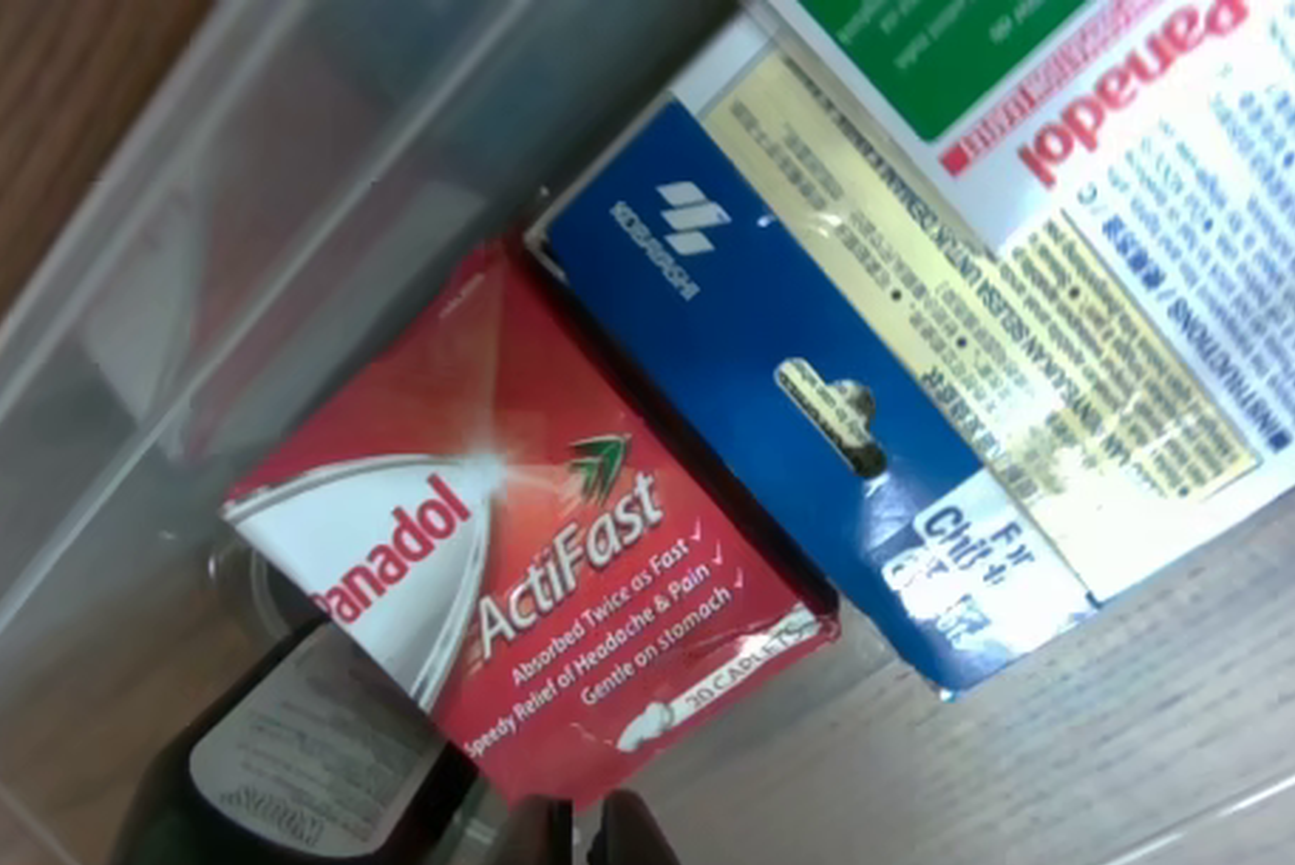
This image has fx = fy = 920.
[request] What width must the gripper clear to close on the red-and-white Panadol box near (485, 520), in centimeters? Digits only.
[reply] 7.7
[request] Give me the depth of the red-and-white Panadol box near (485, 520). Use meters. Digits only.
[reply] 0.146
